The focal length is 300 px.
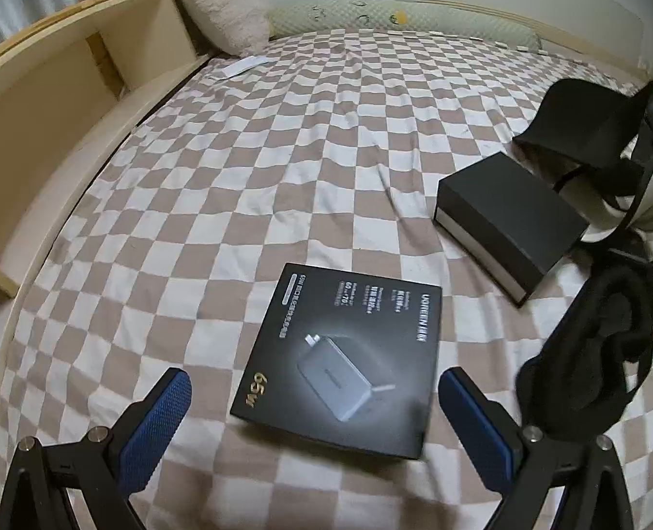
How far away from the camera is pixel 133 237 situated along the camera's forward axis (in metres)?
0.26

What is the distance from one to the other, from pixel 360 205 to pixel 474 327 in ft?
0.48

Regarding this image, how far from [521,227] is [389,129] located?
217mm

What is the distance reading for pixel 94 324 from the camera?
0.670 ft

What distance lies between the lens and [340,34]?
636 mm

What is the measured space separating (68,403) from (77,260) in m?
0.17

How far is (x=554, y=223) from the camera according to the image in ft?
0.60

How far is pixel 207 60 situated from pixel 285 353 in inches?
32.92

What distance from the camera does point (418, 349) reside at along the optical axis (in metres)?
0.14

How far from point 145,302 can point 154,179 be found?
0.600 ft

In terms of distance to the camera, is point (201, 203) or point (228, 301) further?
point (201, 203)

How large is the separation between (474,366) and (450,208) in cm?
12.5

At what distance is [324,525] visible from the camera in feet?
0.40

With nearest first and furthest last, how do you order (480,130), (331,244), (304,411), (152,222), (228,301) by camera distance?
(304,411) → (228,301) → (331,244) → (152,222) → (480,130)

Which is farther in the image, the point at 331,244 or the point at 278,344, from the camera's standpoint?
the point at 331,244

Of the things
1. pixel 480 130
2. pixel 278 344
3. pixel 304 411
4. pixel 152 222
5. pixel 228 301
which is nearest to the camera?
pixel 304 411

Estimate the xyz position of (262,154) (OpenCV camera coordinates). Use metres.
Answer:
(-0.072, -0.128, 0.323)

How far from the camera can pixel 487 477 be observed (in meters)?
0.06

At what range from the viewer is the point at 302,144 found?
1.077 feet

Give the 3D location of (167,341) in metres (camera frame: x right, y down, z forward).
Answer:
(-0.121, 0.057, 0.197)

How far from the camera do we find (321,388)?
137 millimetres

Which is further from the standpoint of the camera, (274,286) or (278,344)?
(274,286)

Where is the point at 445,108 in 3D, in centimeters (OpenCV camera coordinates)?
(17.3, -22.8, 36.3)
